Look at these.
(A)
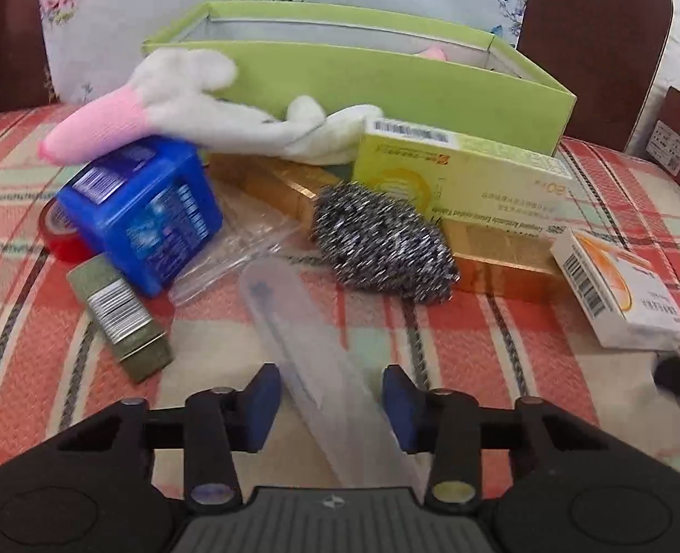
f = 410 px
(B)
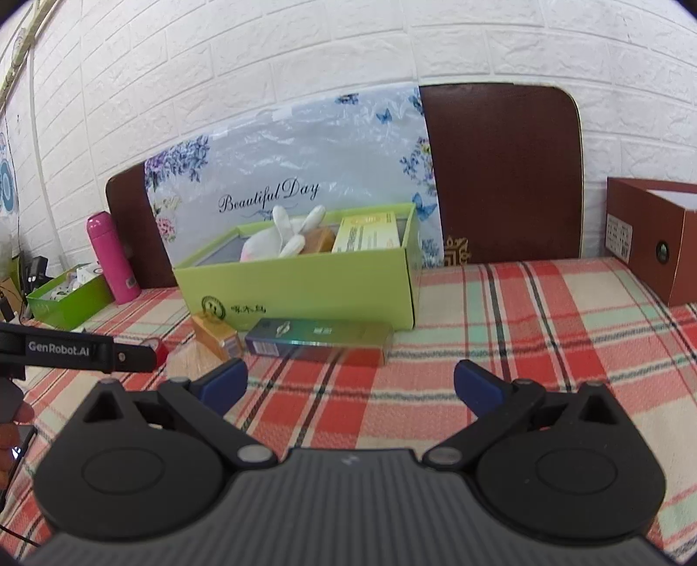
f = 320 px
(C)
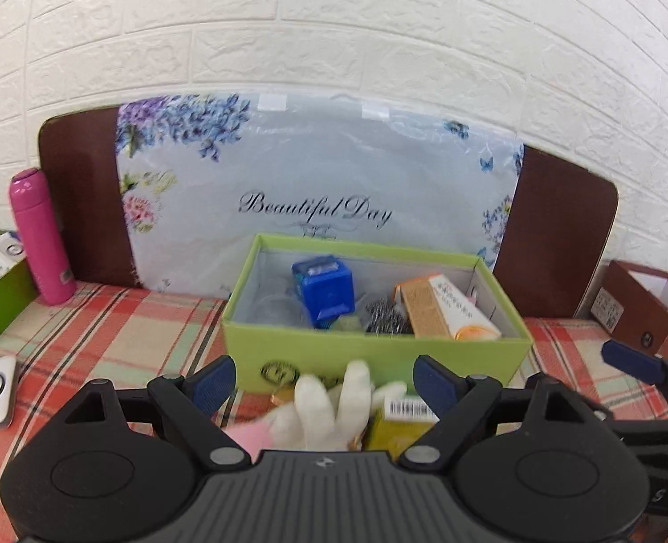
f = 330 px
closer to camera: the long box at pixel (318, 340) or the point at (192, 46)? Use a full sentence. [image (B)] When the long box at pixel (318, 340) and the point at (192, 46) are compared by distance to the camera, the closer is the long box at pixel (318, 340).
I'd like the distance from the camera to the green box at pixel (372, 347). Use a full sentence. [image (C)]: The distance between the lens and the green box at pixel (372, 347) is 25 centimetres.
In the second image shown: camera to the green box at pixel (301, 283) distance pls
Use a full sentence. The green box at pixel (301, 283) is at a depth of 31 centimetres.
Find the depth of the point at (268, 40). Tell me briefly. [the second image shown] The scene depth at the point at (268, 40) is 36 centimetres.
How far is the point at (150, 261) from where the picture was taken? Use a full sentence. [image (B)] From where the picture was taken, the point at (150, 261) is about 57 centimetres away.
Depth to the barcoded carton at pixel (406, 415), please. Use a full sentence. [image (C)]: The image puts the barcoded carton at pixel (406, 415) at a depth of 22 centimetres.
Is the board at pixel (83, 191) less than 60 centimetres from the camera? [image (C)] Yes
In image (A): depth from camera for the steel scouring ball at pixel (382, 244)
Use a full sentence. The steel scouring ball at pixel (382, 244) lies at roughly 17 centimetres from the camera.
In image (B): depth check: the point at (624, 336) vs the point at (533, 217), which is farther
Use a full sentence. In terms of distance to the camera, between the point at (624, 336) and the point at (533, 217) the larger belongs to the point at (533, 217).
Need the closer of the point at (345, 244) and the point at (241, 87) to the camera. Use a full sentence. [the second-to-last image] Looking at the point at (345, 244) and the point at (241, 87), the camera sits closer to the point at (345, 244).
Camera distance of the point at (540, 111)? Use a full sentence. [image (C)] Relative to the camera, the point at (540, 111) sits at a depth of 32 centimetres.
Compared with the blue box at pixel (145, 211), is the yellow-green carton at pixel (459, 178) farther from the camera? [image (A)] Yes
